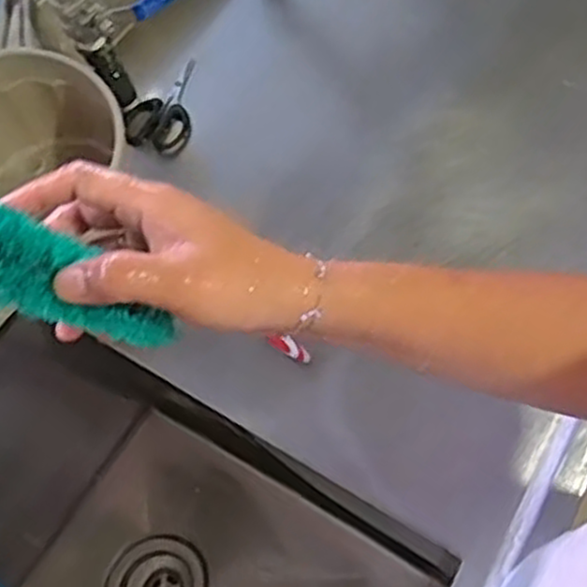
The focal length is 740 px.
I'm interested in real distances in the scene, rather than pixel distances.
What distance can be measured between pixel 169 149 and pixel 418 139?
24.6cm

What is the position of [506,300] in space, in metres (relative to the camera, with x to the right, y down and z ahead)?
(0.116, 0.004, 0.392)

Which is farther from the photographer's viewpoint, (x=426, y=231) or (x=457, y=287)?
(x=426, y=231)

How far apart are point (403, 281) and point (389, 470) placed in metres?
0.24

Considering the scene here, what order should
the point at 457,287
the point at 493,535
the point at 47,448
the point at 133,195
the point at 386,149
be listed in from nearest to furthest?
the point at 133,195, the point at 457,287, the point at 493,535, the point at 386,149, the point at 47,448

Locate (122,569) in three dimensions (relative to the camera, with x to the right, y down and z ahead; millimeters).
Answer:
(-193, 318, 934)

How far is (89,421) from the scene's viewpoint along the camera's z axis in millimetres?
872

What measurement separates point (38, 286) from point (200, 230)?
7.1cm

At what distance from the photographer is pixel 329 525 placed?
3.008 ft

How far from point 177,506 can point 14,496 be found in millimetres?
179

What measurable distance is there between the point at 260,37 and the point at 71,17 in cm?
32.8

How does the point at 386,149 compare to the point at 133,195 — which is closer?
the point at 133,195

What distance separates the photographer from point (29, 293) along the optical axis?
33.0cm

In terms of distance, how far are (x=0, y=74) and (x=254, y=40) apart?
0.34 meters

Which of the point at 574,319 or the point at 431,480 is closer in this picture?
the point at 574,319

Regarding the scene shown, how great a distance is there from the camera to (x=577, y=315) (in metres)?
0.39

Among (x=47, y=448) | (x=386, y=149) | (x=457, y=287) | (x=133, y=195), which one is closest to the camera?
(x=133, y=195)

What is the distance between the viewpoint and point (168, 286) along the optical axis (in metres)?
0.33

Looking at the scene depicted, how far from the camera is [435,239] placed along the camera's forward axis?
69.0cm

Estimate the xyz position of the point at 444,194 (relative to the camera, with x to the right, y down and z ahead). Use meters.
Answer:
(0.143, -0.094, 0.680)

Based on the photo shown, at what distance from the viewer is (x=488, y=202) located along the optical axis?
2.215ft

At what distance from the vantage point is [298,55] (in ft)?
2.94

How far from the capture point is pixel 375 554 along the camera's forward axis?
35.49 inches
